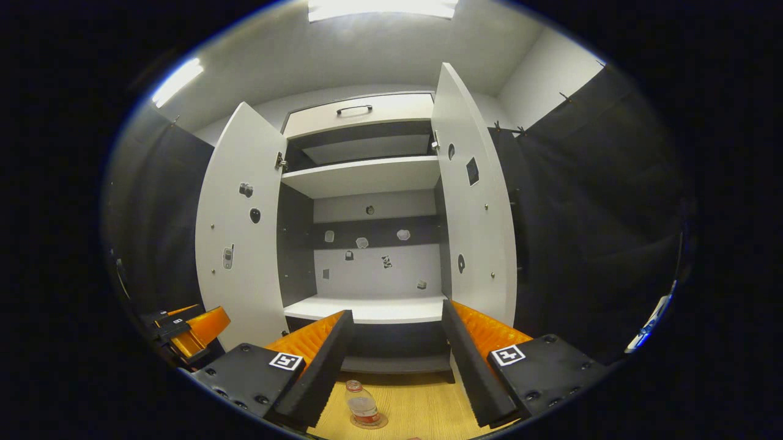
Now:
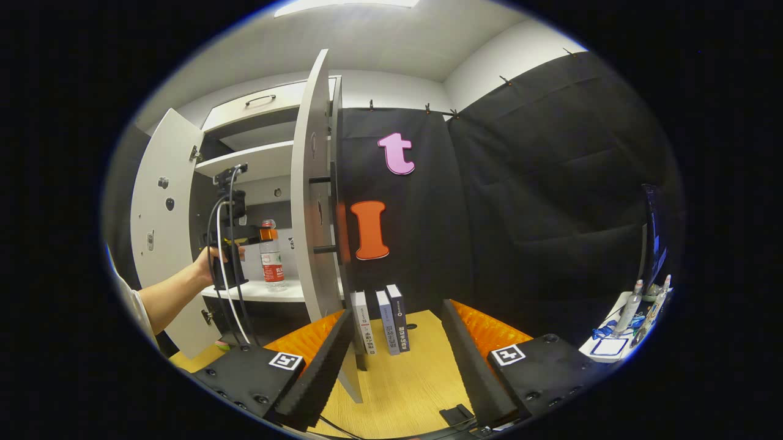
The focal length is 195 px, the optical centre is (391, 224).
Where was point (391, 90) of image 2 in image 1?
hidden
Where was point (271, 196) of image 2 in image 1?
[363, 213]
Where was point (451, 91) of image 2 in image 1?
[507, 106]
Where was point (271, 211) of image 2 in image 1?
[362, 229]
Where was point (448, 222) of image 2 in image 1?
[529, 241]
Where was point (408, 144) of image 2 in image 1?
hidden
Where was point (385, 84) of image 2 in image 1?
hidden
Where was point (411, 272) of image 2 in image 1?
hidden
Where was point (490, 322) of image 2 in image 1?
on the gripper
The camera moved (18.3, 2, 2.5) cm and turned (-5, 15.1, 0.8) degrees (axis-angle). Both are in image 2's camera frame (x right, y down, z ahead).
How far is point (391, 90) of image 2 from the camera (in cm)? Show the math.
Same point in image 1: hidden, so can't triangulate
Depth by eye ≈ 137.4 cm
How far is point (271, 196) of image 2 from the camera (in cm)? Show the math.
Same point in image 1: (363, 213)
Lens distortion: too large to triangulate
Depth by eye ≈ 70.2 cm
